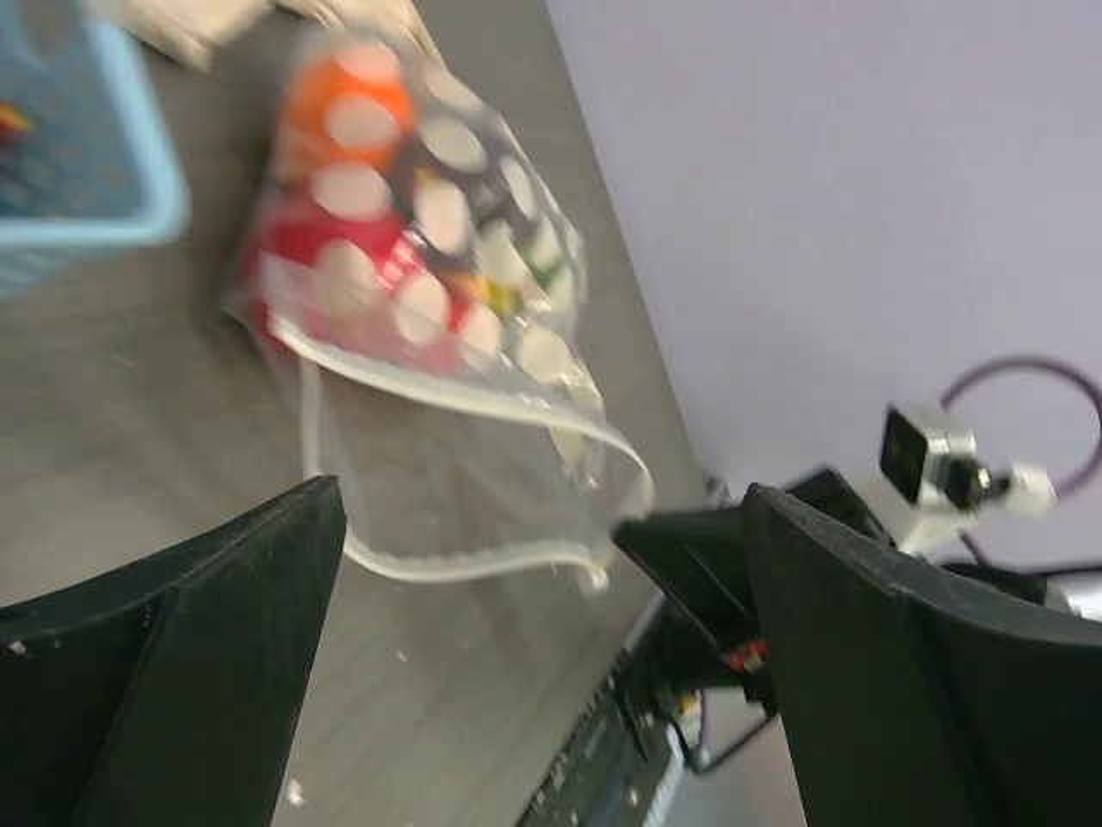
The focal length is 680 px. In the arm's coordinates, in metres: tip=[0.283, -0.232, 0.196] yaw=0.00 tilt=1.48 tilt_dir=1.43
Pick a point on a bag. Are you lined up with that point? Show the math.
Bag: pixel (410, 292)
Spot straight below the gripper: (122, 602)
Gap right in the picture ≈ 0.036 m
Gap up in the picture ≈ 0.126 m
Picture right, in the arm's axes = (cos(yaw), sin(yaw)) = (cos(0.00), sin(0.00)) = (1.000, 0.000)
Picture up, in the arm's axes = (-sin(yaw), cos(yaw)) = (0.000, 1.000)
Move = gap right · picture right + gap up · picture up = 0.036 · (1.000, 0.000) + 0.126 · (0.000, 1.000) = (0.036, 0.126) m
New position = tip + move = (0.283, -0.232) + (0.036, 0.126) = (0.319, -0.106) m
Distance to move = √(0.036² + 0.126²) = 0.131 m
Lined up (within 0.02 m)? 0.131 ≥ 0.02, so no
